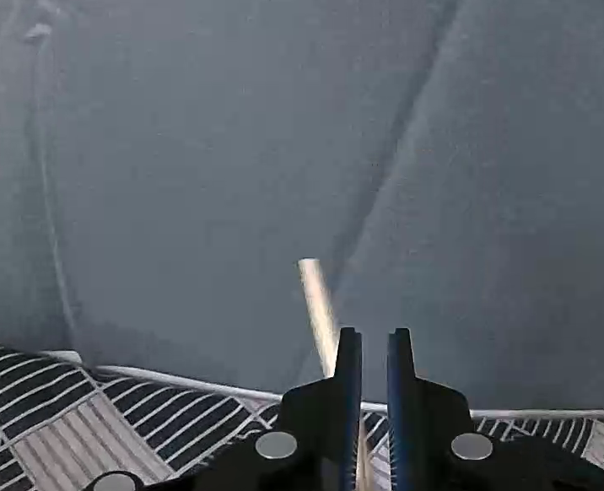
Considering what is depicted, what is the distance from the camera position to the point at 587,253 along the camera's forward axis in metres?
0.265

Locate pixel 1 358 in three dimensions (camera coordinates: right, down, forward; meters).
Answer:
(-0.206, 0.078, 0.304)

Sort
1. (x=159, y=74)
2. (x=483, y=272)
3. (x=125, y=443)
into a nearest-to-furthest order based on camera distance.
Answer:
(x=159, y=74) → (x=483, y=272) → (x=125, y=443)

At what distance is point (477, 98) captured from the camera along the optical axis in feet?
0.665

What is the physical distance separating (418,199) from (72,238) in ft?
0.580

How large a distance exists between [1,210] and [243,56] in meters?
0.155

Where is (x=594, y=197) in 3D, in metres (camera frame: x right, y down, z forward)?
(0.151, -0.024, 0.238)

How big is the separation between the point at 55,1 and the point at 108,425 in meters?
0.244

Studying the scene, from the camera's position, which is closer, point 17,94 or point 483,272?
point 17,94

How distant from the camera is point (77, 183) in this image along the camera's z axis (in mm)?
232

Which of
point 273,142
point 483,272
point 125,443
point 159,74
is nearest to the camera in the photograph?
point 159,74

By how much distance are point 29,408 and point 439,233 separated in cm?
27.1

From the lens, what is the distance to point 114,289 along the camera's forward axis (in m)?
0.279

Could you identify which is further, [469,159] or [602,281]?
[602,281]

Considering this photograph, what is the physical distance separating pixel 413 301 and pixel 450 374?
3.57 inches

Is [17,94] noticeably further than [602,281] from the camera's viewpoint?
No

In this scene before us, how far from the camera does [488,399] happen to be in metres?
0.372

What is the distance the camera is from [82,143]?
21.7 cm

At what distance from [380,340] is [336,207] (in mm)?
107

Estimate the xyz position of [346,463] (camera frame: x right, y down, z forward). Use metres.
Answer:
(0.006, 0.035, 0.079)

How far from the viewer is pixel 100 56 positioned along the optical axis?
191 mm

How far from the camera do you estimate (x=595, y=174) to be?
22.9 centimetres

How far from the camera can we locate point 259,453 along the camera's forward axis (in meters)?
0.077
